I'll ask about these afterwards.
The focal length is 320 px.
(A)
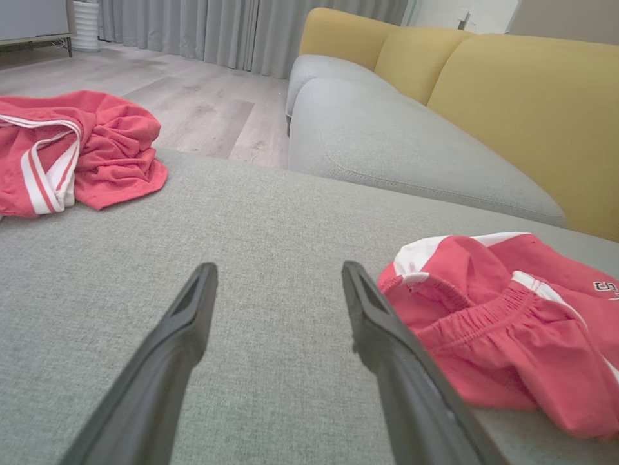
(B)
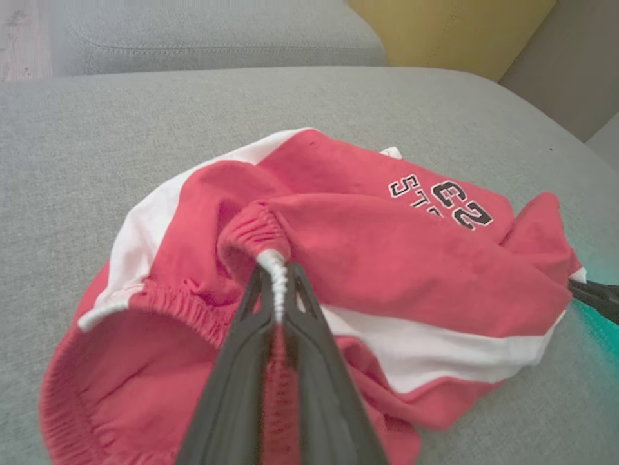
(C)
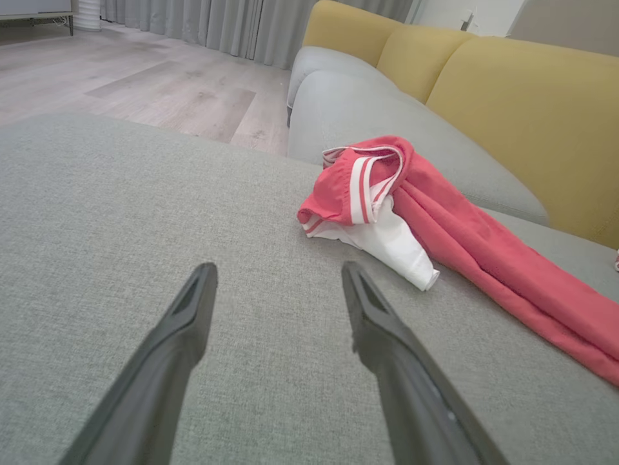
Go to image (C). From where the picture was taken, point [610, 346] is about 257 millimetres away.
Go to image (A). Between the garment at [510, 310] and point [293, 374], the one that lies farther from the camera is the garment at [510, 310].
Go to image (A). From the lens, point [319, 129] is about 802 millimetres away.
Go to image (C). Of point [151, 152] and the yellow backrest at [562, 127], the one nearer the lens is point [151, 152].
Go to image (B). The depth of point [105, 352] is 115 millimetres.
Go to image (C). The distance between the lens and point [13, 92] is 1215 millimetres.
